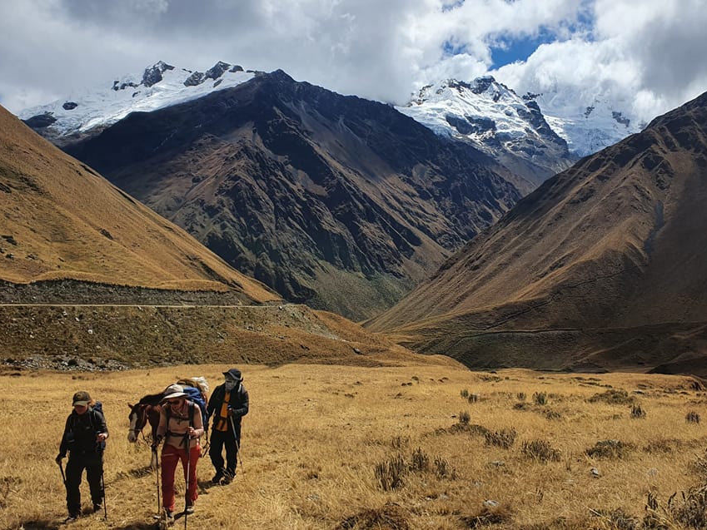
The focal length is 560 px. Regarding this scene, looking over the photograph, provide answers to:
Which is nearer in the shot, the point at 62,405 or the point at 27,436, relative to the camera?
the point at 27,436

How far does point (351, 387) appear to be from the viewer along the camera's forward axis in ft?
105

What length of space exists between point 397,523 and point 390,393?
2020cm

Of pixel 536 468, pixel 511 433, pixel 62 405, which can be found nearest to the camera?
pixel 536 468

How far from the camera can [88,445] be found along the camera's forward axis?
10299 mm

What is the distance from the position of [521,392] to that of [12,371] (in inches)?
1228

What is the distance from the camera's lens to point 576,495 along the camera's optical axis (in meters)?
9.53

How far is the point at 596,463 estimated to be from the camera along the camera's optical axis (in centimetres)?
1194

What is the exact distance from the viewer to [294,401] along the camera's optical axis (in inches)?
979

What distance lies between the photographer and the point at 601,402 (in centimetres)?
2391

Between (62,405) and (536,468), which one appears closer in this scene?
(536,468)

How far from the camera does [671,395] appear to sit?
93.3 ft

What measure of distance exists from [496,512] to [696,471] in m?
4.80

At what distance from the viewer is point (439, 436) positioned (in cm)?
1564

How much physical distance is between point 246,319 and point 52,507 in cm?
5197

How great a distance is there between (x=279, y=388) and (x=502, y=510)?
73.7 feet

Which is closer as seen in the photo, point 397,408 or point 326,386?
point 397,408

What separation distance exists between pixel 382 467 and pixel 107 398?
17523 millimetres

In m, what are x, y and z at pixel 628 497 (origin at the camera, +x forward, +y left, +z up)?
(9.20, -4.67, -3.97)

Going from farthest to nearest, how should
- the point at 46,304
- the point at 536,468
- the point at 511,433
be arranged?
the point at 46,304 > the point at 511,433 > the point at 536,468

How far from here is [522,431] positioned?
1587 centimetres

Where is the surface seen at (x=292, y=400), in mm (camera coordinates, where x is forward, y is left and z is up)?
(25150, 2682, -6072)

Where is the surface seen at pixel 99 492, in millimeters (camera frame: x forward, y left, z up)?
(10536, 4625, -4178)
